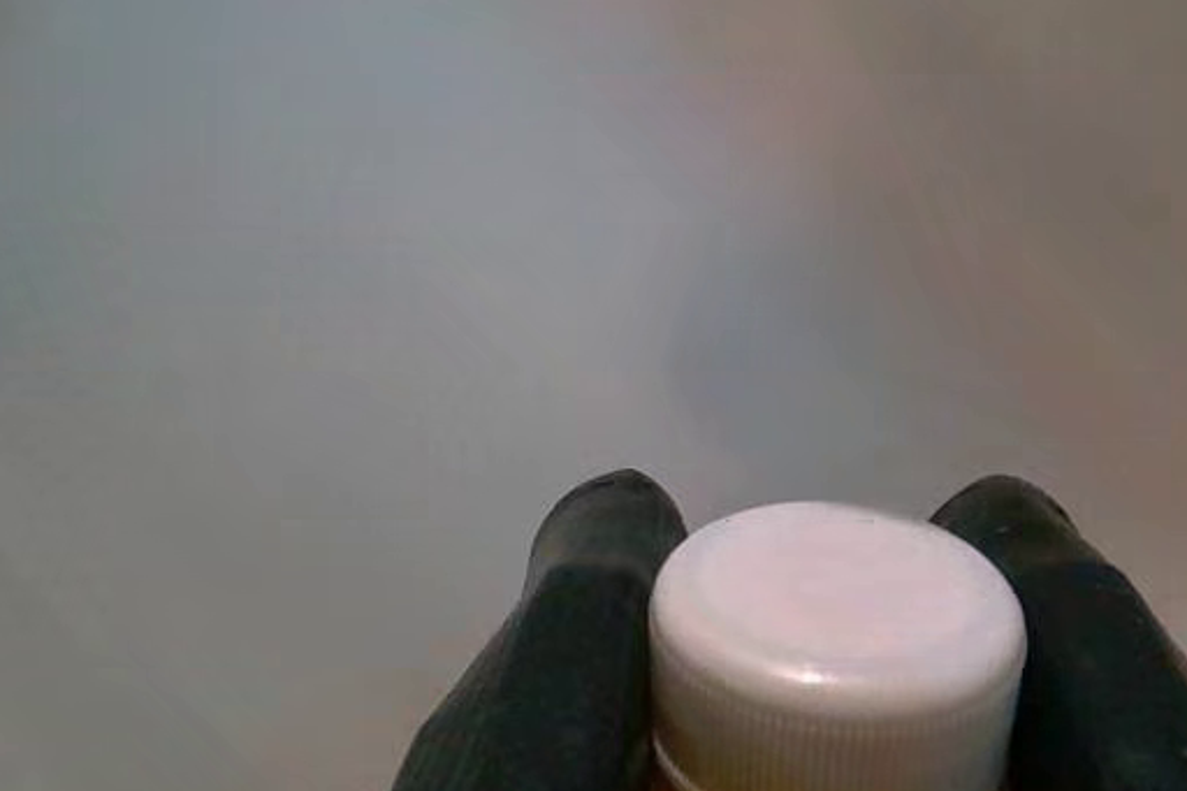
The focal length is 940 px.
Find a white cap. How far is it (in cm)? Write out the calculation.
Location: (842, 643)
Edge pixels: (654, 701), (1014, 701)
Size in the image = 1014 - 654 = 360 px
Actual size ~ 2.4 cm
Depth = focal length * actual size / size in the image = 940 * 2.4 / 360 = 6.3 cm
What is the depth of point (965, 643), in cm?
6.3
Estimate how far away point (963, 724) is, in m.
0.06
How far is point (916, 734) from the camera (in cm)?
6.0
